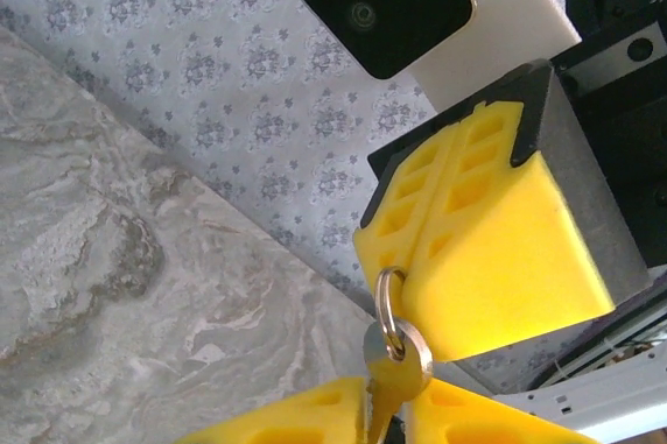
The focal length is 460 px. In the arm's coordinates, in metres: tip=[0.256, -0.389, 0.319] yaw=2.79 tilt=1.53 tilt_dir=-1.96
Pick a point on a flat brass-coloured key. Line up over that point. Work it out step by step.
Flat brass-coloured key: pixel (391, 389)
Going straight down, the gripper lands at: (385, 401)
Gap right in the picture ≈ -0.004 m
Gap up in the picture ≈ -0.006 m, after correcting for the viewing angle (in raw pixels, the point is above the landing spot)
Picture right, in the arm's axes = (cos(yaw), sin(yaw)) = (cos(2.79), sin(2.79)) = (-0.939, 0.344)
Picture up, in the arm's axes = (-sin(yaw), cos(yaw)) = (-0.344, -0.939)
Move = gap right * picture right + gap up * picture up = -0.004 * (-0.939, 0.344) + (-0.006) * (-0.344, -0.939) = (0.006, 0.004) m
Target = tip + move = (0.256, -0.389) + (0.006, 0.004) = (0.262, -0.385) m
Length of the move = sqrt(0.006^2 + 0.004^2) = 0.007 m
Lined up already (within 0.02 m)? 0.007 < 0.02, so yes
